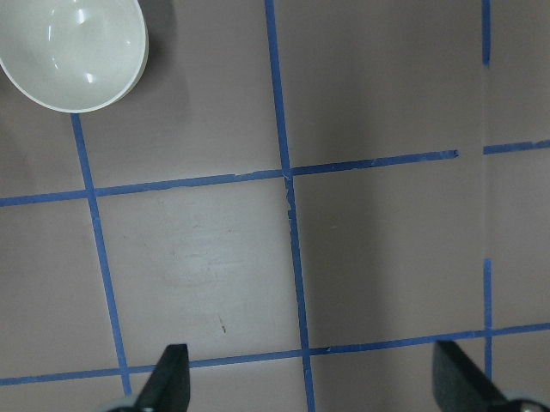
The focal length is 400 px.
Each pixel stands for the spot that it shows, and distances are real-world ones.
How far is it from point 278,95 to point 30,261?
371 mm

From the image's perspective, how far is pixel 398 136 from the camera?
1.556 ft

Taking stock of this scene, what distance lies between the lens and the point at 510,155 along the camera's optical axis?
480mm

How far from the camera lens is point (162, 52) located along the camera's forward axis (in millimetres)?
458

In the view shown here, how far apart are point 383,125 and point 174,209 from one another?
272 millimetres

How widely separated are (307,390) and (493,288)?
278mm

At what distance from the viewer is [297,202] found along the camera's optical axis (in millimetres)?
488

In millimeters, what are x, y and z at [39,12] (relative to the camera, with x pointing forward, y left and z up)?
(422, 254, 208)

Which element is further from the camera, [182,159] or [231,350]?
[231,350]

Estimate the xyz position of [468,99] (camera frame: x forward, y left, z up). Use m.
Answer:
(0.467, -0.225, 0.127)

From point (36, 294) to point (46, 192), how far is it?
134 mm

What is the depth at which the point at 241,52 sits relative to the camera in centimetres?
45.6

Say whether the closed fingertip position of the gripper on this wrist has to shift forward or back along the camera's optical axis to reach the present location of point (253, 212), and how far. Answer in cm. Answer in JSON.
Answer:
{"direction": "forward", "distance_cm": 32.9}

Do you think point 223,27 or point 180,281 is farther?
point 180,281

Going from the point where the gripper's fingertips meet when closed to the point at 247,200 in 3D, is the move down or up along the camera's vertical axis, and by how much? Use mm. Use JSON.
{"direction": "up", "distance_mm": 66}

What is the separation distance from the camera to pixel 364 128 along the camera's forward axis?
472 millimetres

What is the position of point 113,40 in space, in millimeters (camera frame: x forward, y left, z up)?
(450, 186, 189)

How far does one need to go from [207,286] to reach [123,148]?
7.81 inches

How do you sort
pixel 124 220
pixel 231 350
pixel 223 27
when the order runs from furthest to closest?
pixel 231 350, pixel 124 220, pixel 223 27

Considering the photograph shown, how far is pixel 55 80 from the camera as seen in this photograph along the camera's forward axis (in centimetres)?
43.9

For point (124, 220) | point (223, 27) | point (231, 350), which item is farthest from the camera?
point (231, 350)

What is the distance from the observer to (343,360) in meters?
0.526

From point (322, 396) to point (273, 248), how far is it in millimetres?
218

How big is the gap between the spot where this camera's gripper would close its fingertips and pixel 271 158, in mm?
339

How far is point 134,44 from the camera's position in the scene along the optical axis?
0.445 meters

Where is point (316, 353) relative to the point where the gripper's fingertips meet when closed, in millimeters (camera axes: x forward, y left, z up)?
(364, -39, -134)

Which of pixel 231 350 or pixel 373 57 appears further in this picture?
pixel 231 350
